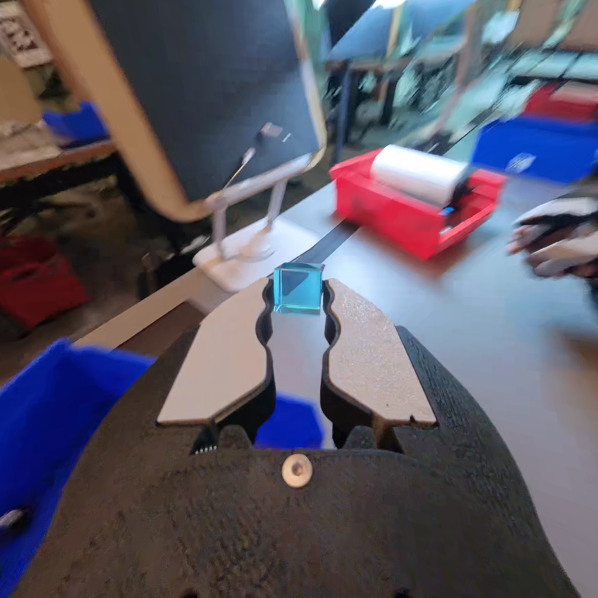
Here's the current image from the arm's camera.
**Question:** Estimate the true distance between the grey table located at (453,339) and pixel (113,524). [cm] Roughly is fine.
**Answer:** 42

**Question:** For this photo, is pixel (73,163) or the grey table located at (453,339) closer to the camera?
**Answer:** grey table located at (453,339)

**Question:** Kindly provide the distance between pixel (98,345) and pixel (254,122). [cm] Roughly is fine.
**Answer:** 41

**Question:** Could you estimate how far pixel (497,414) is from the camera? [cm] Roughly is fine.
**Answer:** 30

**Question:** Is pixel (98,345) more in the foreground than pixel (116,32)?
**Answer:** No

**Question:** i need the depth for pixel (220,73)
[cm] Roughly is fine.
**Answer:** 34

